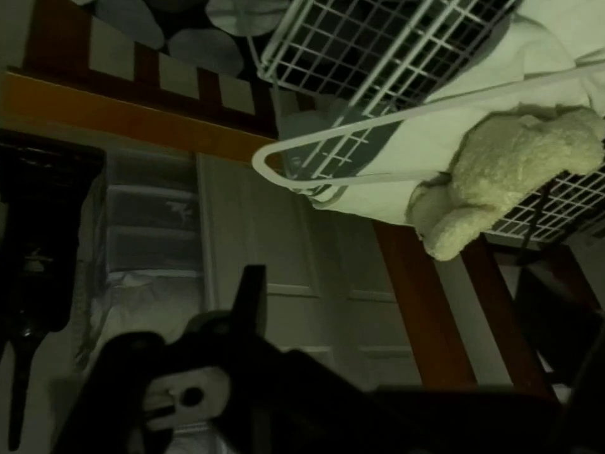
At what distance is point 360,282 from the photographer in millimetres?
1799

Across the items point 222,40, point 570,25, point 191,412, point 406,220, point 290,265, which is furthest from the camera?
point 290,265

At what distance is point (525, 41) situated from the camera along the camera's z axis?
1.117 ft

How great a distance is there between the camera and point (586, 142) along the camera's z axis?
1.240 feet

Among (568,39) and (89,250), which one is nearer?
(568,39)

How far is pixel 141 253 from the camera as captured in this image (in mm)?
1692

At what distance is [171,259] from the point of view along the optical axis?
172.0 centimetres

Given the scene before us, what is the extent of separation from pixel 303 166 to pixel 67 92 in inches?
13.61

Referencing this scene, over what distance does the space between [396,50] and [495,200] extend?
0.17 metres

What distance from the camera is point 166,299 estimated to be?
162.3 cm

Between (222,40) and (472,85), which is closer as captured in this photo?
(472,85)

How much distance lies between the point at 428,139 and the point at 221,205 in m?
1.41

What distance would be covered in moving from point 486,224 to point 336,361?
3.923 feet

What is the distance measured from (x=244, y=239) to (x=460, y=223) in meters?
1.34

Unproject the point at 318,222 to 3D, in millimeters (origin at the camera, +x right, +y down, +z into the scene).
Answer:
(66, -17, 1905)

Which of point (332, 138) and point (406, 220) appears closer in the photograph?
point (332, 138)

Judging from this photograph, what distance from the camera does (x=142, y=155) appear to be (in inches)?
78.63

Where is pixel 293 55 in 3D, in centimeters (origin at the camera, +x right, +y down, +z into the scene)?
(-1.1, -20.9, 56.5)

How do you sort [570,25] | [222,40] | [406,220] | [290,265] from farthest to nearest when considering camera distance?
[290,265] → [222,40] → [406,220] → [570,25]

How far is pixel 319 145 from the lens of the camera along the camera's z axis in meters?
0.42

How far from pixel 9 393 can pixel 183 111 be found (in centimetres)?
136.7

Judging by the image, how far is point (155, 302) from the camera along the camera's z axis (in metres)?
1.60

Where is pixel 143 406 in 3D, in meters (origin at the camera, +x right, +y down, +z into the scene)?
(-0.030, 0.034, 0.087)
